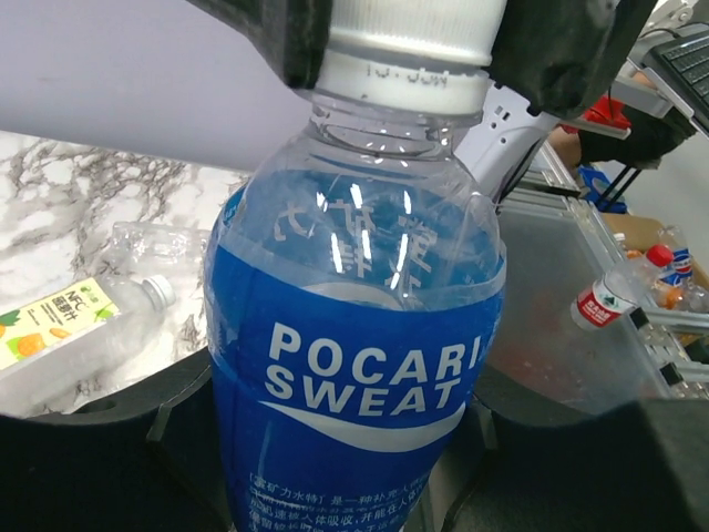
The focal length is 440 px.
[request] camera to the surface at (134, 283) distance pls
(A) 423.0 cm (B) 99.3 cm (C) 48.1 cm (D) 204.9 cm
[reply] (C)
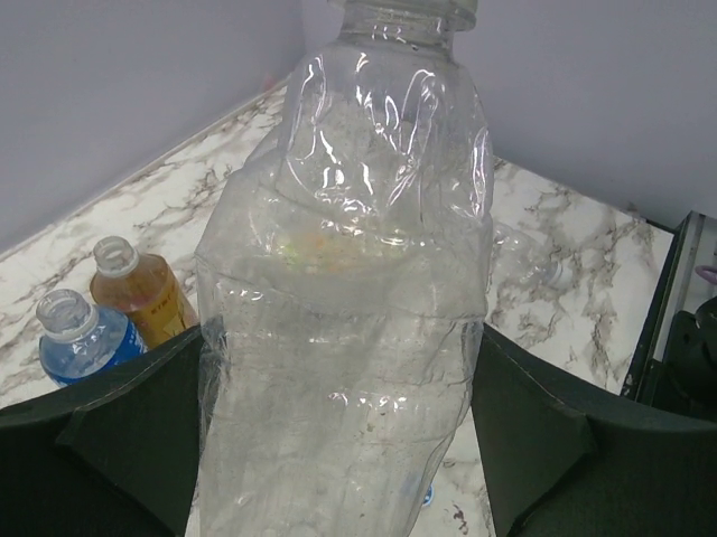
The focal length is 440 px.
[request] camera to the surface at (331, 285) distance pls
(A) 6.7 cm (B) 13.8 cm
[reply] (B)
